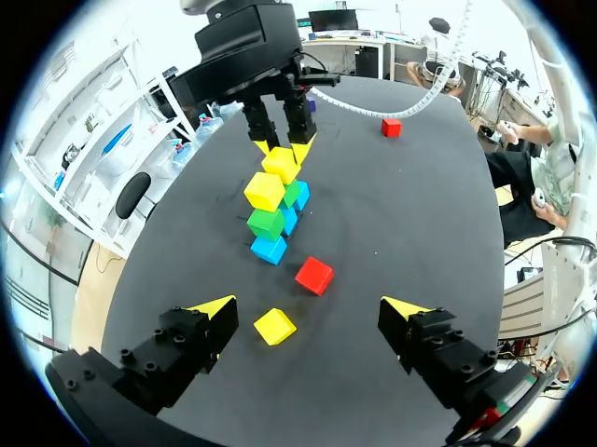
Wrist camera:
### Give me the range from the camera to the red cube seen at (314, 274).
The red cube seen at (314, 274) sits about 0.207m away.

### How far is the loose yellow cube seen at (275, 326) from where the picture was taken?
Depth: 0.184m.

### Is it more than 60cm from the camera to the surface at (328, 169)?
nope

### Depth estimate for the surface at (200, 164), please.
0.394m, roughly.

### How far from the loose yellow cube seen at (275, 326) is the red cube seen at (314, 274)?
0.070m or so.

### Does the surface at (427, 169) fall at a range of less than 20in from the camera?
yep

